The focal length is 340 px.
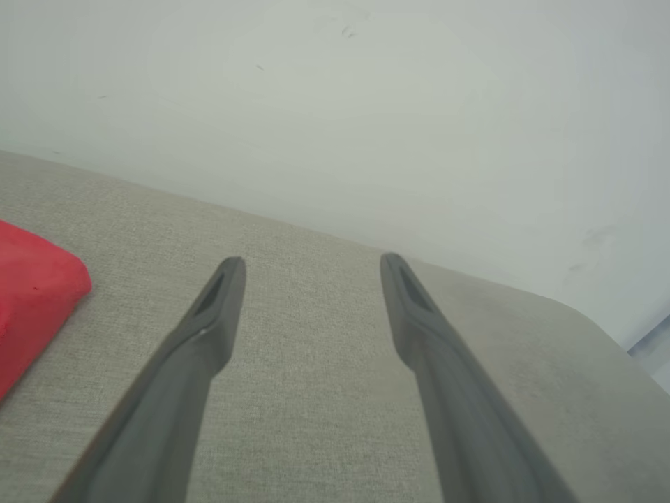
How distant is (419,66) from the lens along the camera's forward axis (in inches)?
21.03

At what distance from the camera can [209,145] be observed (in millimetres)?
550

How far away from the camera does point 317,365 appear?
277mm

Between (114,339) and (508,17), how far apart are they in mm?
666

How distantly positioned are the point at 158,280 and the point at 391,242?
0.507 m

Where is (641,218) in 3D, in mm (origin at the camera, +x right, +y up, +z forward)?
(733, 79, 803)

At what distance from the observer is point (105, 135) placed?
1.695 ft

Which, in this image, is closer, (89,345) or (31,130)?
(89,345)

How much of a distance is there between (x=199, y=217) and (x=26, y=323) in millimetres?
226

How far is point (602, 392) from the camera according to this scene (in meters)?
0.424

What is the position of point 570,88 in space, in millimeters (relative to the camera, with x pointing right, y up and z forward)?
(422, 292, 597)

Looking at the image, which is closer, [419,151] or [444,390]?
[444,390]

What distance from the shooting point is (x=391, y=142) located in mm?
596

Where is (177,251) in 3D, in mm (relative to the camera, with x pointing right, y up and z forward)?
(-150, 0, 322)

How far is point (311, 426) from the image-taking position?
0.234 m

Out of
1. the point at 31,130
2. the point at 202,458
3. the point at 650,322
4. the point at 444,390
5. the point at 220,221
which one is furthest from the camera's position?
the point at 650,322

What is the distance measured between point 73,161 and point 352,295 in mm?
505

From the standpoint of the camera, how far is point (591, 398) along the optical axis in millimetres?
402

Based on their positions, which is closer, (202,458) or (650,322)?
(202,458)

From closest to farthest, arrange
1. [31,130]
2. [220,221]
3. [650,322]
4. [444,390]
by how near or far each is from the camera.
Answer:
[444,390] < [220,221] < [31,130] < [650,322]

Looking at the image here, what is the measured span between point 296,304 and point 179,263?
0.114 meters

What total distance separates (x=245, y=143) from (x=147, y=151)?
15.8cm

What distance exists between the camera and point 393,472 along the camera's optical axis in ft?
0.762
